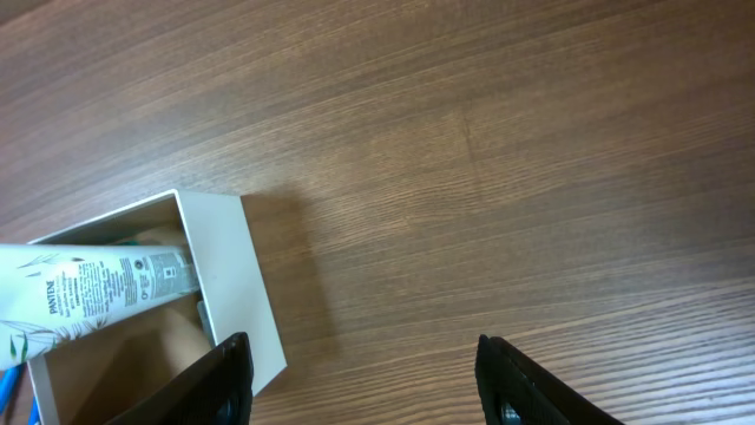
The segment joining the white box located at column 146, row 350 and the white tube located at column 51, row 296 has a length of 236mm.
